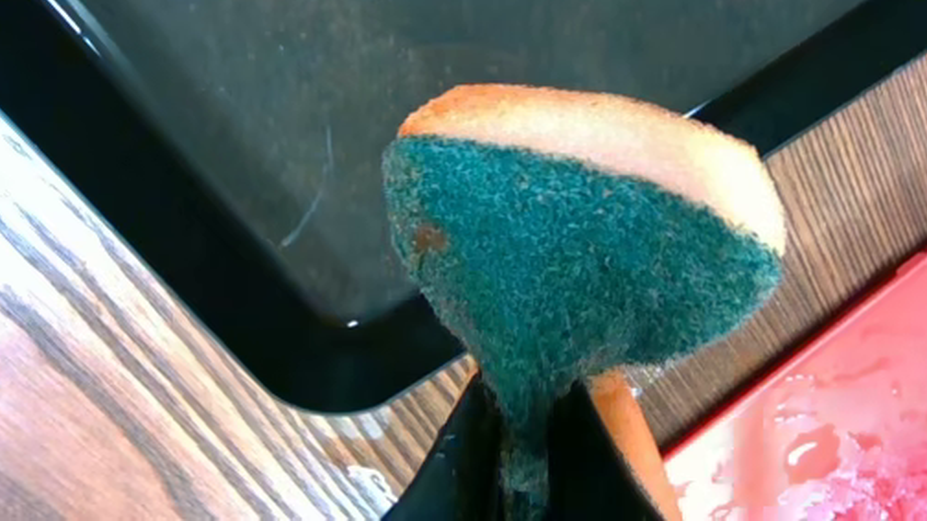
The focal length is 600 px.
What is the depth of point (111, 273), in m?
0.184
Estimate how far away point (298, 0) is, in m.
0.171
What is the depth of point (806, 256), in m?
0.227
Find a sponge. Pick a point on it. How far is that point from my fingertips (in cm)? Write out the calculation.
Where the fingertips would meet: pixel (523, 403), depth ≈ 9.5 cm
Sponge: pixel (587, 219), depth ≈ 7.2 cm
Forward = object depth - fingertip depth = 7.2 - 9.5 = -2.3 cm
Right of the fingertips ≈ 0.8 cm
Down from the fingertips ≈ -3.0 cm
Distance = √(forward² + right² + down²) = √((-2.3)² + 0.8² + (-3.0)²) = 3.9 cm
